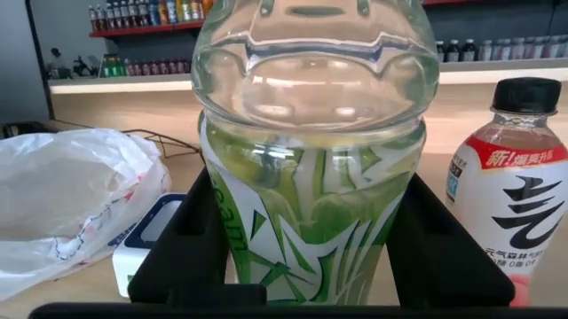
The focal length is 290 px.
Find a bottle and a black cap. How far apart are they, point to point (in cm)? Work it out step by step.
Bottle: pixel (508, 185), depth ≈ 17.1 cm
Black cap: pixel (527, 96), depth ≈ 17.1 cm
Gap in the image plane ≈ 5.4 cm
Depth gap = 17.1 − 17.1 = 0.0 cm
Straight-line distance = √(gap in the image plane² + depth gap²) = √(5.4² + 0.0²) = 5.4 cm
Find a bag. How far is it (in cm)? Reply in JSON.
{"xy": [85, 176], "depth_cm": 54.2}
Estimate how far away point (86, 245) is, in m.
0.356
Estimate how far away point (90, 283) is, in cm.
34.5
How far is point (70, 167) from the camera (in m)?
0.519
